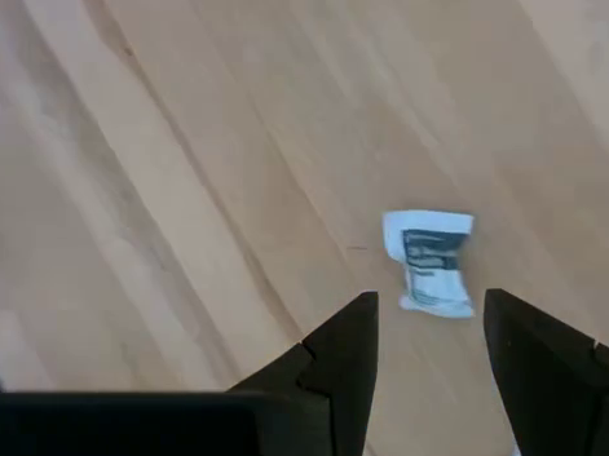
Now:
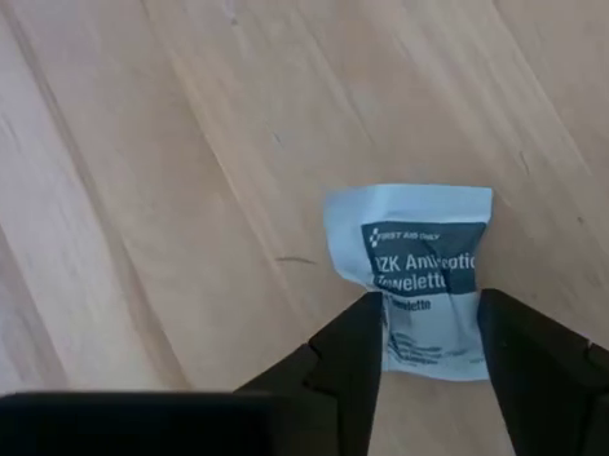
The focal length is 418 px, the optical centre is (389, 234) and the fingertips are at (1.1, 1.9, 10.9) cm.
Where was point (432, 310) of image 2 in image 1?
[435, 277]
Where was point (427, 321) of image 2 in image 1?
[432, 282]
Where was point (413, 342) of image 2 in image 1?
[424, 293]
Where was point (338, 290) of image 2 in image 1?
[381, 264]
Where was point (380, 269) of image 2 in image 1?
[409, 253]
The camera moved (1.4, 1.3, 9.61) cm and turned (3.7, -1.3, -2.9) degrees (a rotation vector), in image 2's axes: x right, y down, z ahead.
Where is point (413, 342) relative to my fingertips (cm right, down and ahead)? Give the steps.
In image 1: (424, 293)
Lens distortion: small, but the shift is too small to rely on once the turn is undone
Estimated depth ≈ 10.9 cm
Right of the camera = (x - centre x) · depth / focal length = (413 - 389) · 10.9 / 418 = 0.6 cm
Down from the camera = (y - centre y) · depth / focal length = (342 - 234) · 10.9 / 418 = 2.8 cm
Offset = (right, down, depth) - fingertips = (0.6, 2.8, 10.9) - (1.1, 1.9, 10.9) = (-0.5, 0.9, 0.0) cm
Would closing now pinch that exact spot? yes
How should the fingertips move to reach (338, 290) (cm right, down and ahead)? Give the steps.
In image 1: (381, 264)
Lens distortion: small
Without the rotation = (381, 264) rotated by (-3.7, 1.3, 2.9) degrees = (388, 291)
Shift in x = 388 - 338 = 50 px
Pixels from centre = 388 - 389 = -1 px
Depth = (focal length · move right - pixels from centre · move ahead) / shift = (418 · 1.4 - (-1) · 9.61) / 50 = (585.2 - (-9.61)) / 50 = 594.81 / 50 = 11.9 cm
Right of the camera = (x - centre x) · depth / focal length = (338 - 389) · 11.9 / 418 = -1.5 cm
Down from the camera = (y - centre y) · depth / focal length = (290 - 234) · 11.9 / 418 = 1.6 cm
Offset = (right, down, depth) - fingertips = (-1.5, 1.6, 11.9) - (1.1, 1.9, 10.9) = (-2.6, -0.3, 1.0) cm
Would closing now pinch that exact spot? maybe
